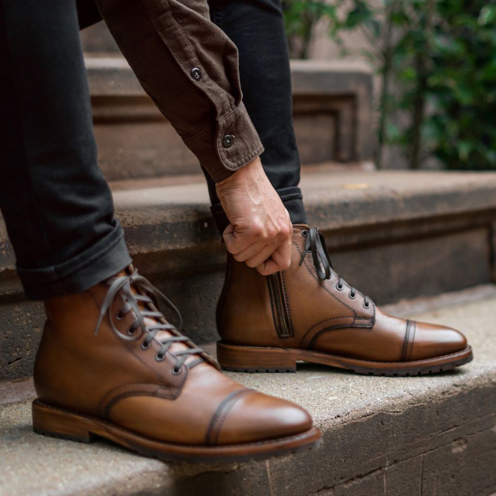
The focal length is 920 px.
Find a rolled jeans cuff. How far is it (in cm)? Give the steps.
Pixel: (78, 269)
Edge pixels: (24, 293), (127, 247)
Size in pixels = sqrt((127 - 24)^2 + (293 - 247)^2) = 113 px
Actual size: about 11.6 cm
Distance from the camera = focal length * actual size / size in pixels = 920 * 11.6 / 113 = 94.4 cm
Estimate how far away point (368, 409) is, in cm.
110.9
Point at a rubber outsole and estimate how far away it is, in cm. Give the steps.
Pixel: (162, 449)
Edge pixels: (33, 425), (316, 447)
Size in pixels = sqrt((316 - 33)^2 + (447 - 425)^2) = 284 px
Actual size: about 29.6 cm
Distance from the camera = focal length * actual size / size in pixels = 920 * 29.6 / 284 = 95.9 cm
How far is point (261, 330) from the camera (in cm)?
119.1
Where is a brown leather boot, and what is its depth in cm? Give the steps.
Pixel: (149, 384)
Edge pixels: (42, 338), (314, 445)
Size in pixels = sqrt((314 - 42)^2 + (445 - 338)^2) = 292 px
Actual size: about 30.9 cm
Distance from the camera = focal length * actual size / size in pixels = 920 * 30.9 / 292 = 97.4 cm
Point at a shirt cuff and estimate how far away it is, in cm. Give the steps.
Pixel: (226, 144)
Edge pixels: (201, 163), (253, 125)
Size in pixels = sqrt((253 - 201)^2 + (163 - 125)^2) = 64 px
Actual size: about 7.2 cm
Distance from the camera = focal length * actual size / size in pixels = 920 * 7.2 / 64 = 103.5 cm
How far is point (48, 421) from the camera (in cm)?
100.8
